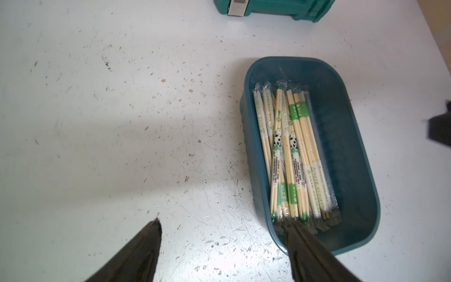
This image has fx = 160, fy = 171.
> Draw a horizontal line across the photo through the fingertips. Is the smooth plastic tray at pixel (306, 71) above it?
Yes.
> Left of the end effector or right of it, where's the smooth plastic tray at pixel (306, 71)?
Going by the photo, right.
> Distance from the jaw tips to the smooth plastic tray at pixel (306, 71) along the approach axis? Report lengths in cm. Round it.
Estimated 22 cm.
